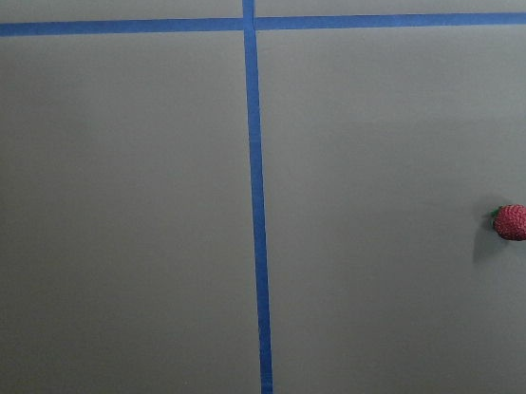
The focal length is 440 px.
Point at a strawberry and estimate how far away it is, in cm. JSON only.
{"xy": [514, 218], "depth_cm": 35.3}
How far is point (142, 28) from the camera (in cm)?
34.3
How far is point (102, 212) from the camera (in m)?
0.351
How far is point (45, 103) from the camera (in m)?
0.342
